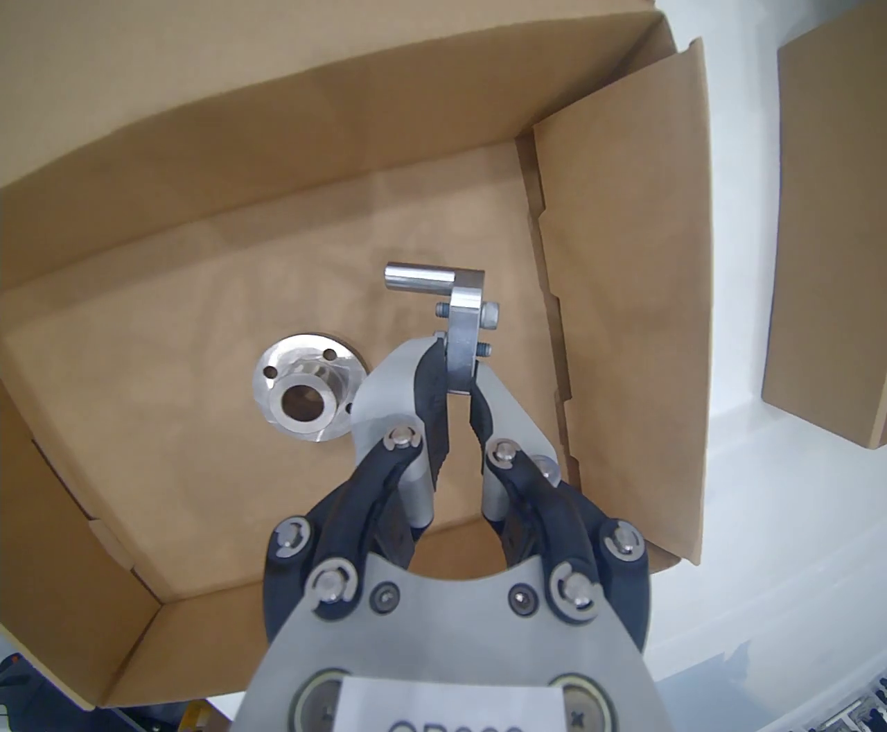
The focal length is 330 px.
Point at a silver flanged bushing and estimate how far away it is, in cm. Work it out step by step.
Location: (306, 380)
Endpoints: (292, 434), (321, 335)
Size in pixels = √((321 − 292)² + (434 − 335)²) = 103 px
Real size ≈ 5.1 cm
Depth = focal length × real size ÷ size in pixels = 330 × 5.1 ÷ 103 = 16.3 cm
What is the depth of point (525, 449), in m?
0.093
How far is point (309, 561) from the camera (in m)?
0.069
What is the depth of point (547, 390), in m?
0.188
